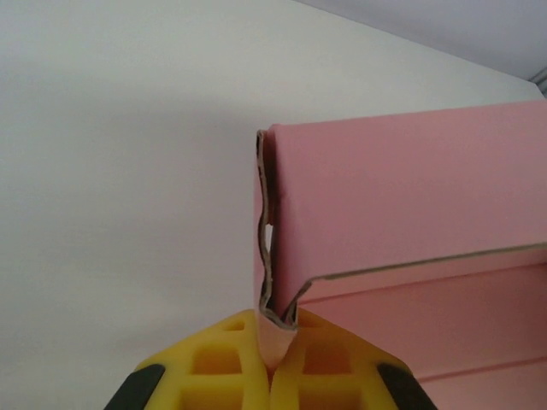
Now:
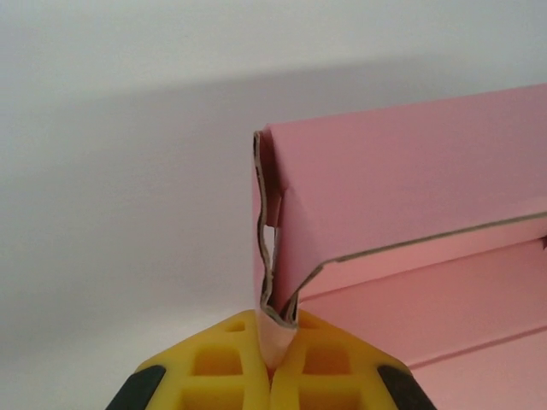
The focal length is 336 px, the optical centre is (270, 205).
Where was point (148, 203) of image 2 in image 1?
[146, 259]
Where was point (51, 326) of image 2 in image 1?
[17, 362]
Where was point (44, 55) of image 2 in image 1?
[91, 113]
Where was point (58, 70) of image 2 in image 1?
[99, 127]
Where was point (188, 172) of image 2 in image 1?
[189, 238]
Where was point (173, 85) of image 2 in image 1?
[193, 163]
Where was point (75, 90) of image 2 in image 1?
[108, 147]
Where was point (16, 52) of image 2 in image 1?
[68, 105]
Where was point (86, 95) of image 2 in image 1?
[117, 153]
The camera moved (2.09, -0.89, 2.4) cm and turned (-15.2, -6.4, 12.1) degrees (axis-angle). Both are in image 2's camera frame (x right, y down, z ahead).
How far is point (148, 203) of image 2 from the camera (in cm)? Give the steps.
Match in image 1: (146, 259)
Lens distortion: small
With the camera's turn undone = (146, 259) rotated by (15.2, 6.4, -12.1) degrees = (193, 189)
Shift in x = 193 - 148 = 45 px
Pixels from centre = 193 - 270 = -77 px
Depth = (focal length × move right - pixels from centre × move ahead) / shift = (336 × 2.09 - (-77) × 2.4) / 45 = (702.24 - (-184.8)) / 45 = 887.04 / 45 = 19.7 cm
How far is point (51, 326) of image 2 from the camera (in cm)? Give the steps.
Match in image 1: (17, 362)
Lens distortion: small
With the camera's turn undone = (17, 362) rotated by (15.2, 6.4, -12.1) degrees = (114, 295)
Shift in x = 114 - 51 = 63 px
Pixels from centre = 114 - 270 = -156 px
Depth = (focal length × move right - pixels from centre × move ahead) / shift = (336 × 2.09 - (-156) × 2.4) / 63 = (702.24 - (-374.4)) / 63 = 1076.64 / 63 = 17.1 cm
